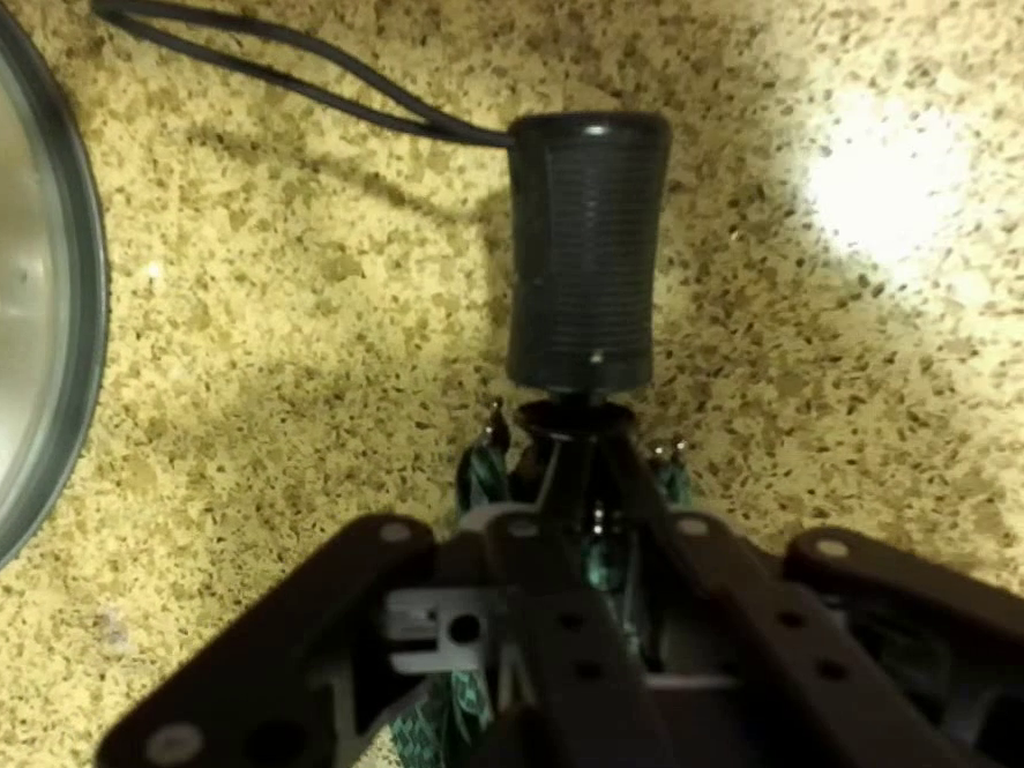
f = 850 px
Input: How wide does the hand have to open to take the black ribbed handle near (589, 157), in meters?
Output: Approximately 0.027 meters.
